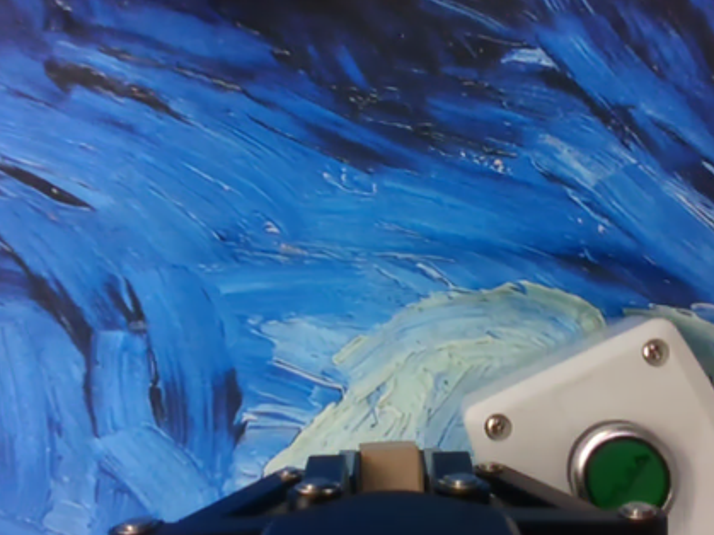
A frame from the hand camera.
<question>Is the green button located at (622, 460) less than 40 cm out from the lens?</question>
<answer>Yes.</answer>
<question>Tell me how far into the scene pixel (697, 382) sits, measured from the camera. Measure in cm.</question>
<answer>21.8 cm.</answer>
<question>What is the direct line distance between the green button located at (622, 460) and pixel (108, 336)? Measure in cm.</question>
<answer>20.2 cm.</answer>
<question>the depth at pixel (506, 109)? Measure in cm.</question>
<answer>29.9 cm.</answer>
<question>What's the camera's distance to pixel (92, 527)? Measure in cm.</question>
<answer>30.8 cm.</answer>
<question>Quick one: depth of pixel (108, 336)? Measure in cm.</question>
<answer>31.2 cm.</answer>
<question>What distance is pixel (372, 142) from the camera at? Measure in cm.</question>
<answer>30.4 cm.</answer>
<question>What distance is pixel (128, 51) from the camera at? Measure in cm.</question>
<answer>31.9 cm.</answer>
